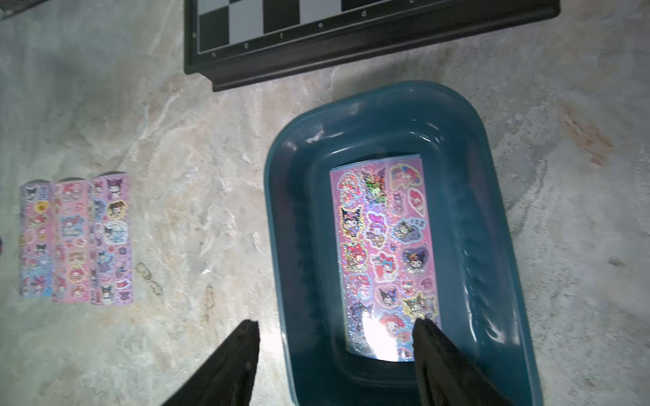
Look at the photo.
Query: Width of the sticker sheet greater than 5.5 inches?
1. No 2. Yes
Result: 1
Query: What is the distance between the box at pixel x=493, y=246 and the sticker sheet at pixel x=387, y=253, measured point to point?
1. 4.8 inches 2. 3.2 inches
Result: 2
